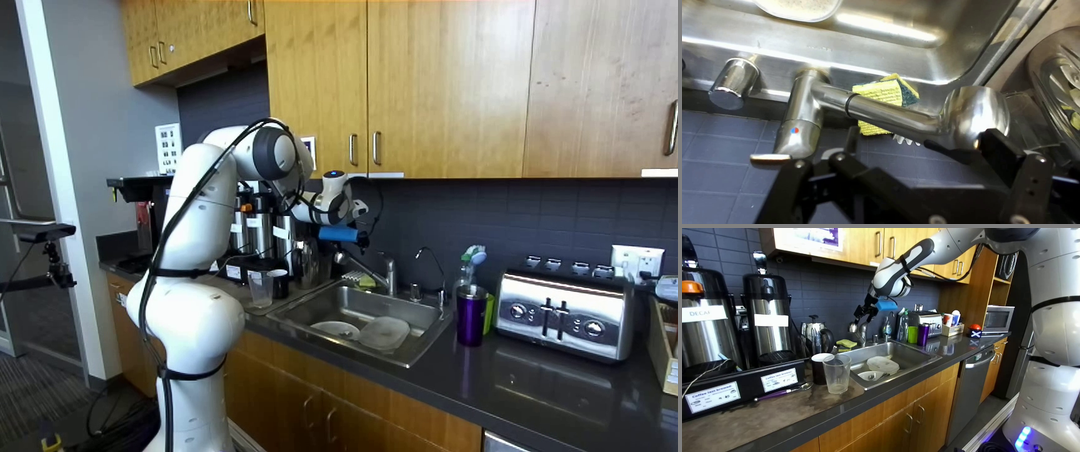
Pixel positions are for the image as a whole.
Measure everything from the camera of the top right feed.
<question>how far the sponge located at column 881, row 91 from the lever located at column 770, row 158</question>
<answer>7.7 inches</answer>
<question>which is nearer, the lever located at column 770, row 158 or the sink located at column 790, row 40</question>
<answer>the lever</answer>
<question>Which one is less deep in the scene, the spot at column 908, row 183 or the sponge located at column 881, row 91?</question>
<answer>the sponge located at column 881, row 91</answer>
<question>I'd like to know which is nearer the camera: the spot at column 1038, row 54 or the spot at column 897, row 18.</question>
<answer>the spot at column 1038, row 54</answer>
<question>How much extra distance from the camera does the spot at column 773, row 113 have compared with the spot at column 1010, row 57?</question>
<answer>3.5 inches</answer>
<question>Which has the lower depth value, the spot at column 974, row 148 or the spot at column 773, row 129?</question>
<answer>the spot at column 974, row 148</answer>
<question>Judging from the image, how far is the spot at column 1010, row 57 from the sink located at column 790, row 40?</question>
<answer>13.0 inches</answer>
